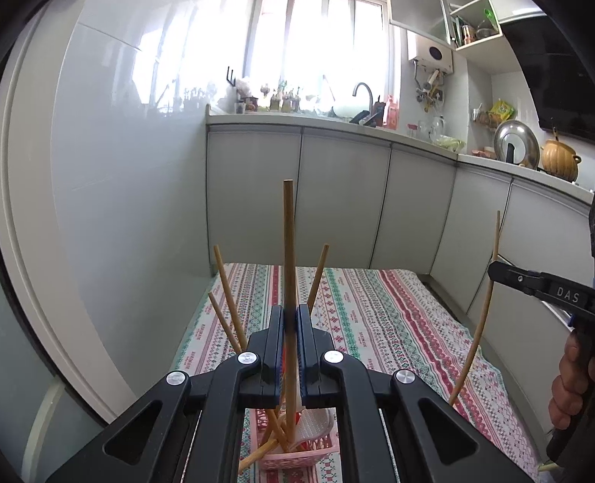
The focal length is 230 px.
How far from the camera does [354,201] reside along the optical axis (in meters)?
1.025

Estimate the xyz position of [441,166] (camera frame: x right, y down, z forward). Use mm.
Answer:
(725, -388, 970)

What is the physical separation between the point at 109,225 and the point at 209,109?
0.695m

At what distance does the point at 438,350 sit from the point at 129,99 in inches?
33.51

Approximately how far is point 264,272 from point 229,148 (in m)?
0.592

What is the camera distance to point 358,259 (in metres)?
1.140

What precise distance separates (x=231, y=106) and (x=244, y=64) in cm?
47.8

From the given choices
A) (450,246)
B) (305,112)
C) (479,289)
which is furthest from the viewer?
(305,112)

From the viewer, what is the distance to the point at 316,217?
104.3 cm

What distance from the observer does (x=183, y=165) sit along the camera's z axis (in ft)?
2.289

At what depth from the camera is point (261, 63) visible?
4.321 feet

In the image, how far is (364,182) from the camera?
0.992 m

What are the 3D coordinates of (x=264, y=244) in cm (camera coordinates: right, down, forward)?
(-15.3, 1.2, 108.0)

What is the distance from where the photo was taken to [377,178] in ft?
3.238

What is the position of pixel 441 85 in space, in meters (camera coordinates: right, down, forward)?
(1.091, -1.192, 1.206)

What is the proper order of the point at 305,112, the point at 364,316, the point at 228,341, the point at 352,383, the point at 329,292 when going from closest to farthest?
the point at 352,383
the point at 228,341
the point at 364,316
the point at 329,292
the point at 305,112

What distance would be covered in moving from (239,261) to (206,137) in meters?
0.601

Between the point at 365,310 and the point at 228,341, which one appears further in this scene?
the point at 365,310

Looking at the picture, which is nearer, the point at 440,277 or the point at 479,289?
the point at 479,289

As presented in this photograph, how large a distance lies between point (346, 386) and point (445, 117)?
1.929 m

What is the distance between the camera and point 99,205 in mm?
318

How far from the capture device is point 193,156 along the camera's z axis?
773mm
